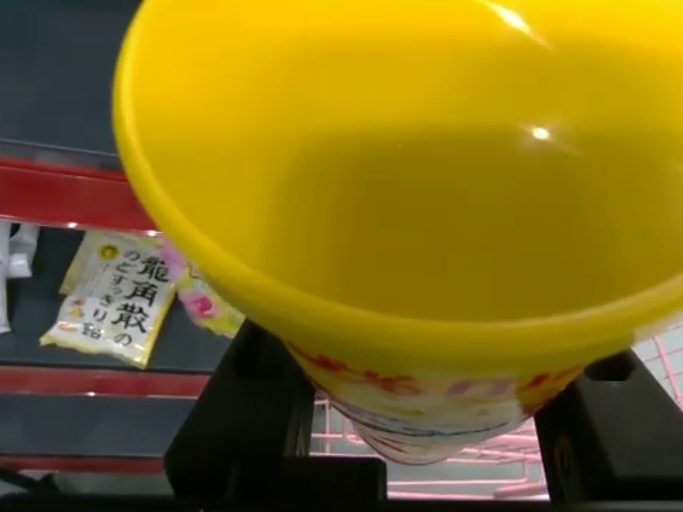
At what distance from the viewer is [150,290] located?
2.146ft

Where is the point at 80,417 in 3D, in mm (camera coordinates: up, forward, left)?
(-312, 942, 500)

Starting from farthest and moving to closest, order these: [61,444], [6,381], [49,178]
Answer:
1. [61,444]
2. [6,381]
3. [49,178]

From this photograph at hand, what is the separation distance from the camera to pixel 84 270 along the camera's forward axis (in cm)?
65.3

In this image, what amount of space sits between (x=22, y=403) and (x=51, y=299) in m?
0.43

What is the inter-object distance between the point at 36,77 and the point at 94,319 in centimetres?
39.1

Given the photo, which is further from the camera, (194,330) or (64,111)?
(194,330)

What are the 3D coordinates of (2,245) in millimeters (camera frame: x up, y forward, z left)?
(14, 634, 433)

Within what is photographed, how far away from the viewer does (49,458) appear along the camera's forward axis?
3.000ft

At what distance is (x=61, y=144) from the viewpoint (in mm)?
282

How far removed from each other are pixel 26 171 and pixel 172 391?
443 millimetres

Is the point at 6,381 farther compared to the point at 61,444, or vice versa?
the point at 61,444

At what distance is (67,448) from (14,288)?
0.42 m

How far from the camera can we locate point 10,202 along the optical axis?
0.29 m

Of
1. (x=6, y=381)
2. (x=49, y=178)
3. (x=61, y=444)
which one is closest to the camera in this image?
(x=49, y=178)

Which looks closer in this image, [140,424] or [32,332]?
[32,332]

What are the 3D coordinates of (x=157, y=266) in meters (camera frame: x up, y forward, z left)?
(-0.016, 0.672, 0.254)

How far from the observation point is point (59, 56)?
1.052ft

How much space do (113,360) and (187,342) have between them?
3.53 inches

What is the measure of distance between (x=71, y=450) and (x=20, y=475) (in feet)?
0.32

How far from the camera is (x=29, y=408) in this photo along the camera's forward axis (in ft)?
3.08

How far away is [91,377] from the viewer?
0.62 metres

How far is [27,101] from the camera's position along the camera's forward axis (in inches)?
11.64
